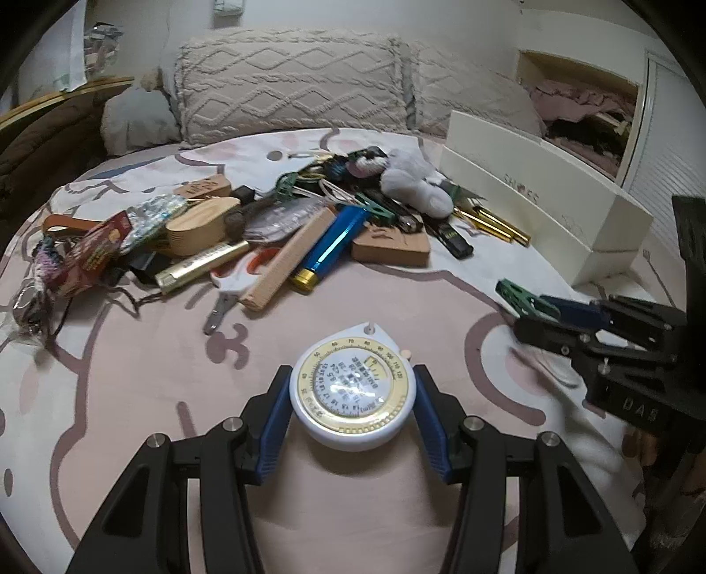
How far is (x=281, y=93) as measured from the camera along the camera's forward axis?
53.6 cm

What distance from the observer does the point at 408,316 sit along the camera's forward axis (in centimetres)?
16.6

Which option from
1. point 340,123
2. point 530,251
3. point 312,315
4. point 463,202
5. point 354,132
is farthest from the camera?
point 340,123

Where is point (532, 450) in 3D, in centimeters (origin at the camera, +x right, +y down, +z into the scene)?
(5.7, 4.6, 6.1)

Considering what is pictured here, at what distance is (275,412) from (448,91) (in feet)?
3.19

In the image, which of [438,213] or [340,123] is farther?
[340,123]

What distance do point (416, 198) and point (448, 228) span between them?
42mm

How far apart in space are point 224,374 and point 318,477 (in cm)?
7.2

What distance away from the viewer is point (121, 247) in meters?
0.16

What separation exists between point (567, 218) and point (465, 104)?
2.469 feet

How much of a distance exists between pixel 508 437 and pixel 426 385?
38mm

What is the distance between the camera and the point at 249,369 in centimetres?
13.3

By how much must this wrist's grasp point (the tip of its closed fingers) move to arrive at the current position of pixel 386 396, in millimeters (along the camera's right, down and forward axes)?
(14, 0, -35)

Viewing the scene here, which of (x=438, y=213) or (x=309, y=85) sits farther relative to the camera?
(x=309, y=85)

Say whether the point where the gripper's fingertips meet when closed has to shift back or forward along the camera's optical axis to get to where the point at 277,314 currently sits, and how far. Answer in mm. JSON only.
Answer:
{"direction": "forward", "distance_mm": 33}

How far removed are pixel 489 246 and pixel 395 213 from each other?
4.05 inches

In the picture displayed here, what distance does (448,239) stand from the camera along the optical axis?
0.753ft

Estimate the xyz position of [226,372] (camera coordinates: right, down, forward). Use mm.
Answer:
(-66, 37, 130)

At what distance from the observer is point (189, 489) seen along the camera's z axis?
0.266ft

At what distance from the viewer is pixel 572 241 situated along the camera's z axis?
0.20 metres

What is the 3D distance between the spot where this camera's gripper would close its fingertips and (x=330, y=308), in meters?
0.05

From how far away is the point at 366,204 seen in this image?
0.761 ft

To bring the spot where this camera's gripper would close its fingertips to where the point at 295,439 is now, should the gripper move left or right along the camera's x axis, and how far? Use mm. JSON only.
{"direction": "left", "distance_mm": 24}

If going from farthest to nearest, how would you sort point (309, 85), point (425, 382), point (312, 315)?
point (309, 85) > point (312, 315) > point (425, 382)

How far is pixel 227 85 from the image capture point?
47.0cm

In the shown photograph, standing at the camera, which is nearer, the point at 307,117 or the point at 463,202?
the point at 463,202

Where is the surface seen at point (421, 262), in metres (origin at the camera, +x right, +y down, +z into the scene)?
(0.055, -0.031, 0.203)
